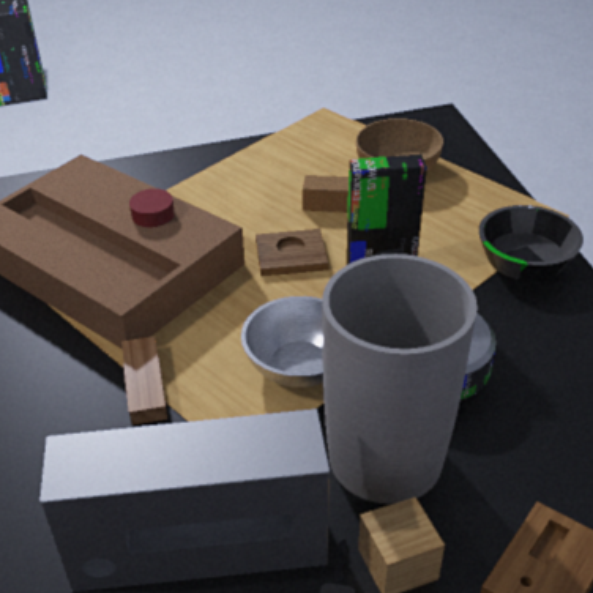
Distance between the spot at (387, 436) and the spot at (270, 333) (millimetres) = 186
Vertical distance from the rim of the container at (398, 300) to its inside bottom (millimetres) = 141
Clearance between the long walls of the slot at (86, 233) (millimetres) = 35
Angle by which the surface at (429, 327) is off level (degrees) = 89
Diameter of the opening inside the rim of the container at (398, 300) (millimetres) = 82
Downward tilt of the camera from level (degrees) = 40
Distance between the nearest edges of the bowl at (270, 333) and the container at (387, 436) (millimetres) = 23
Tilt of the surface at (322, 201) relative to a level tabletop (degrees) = 90
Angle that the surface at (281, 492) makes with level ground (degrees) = 90
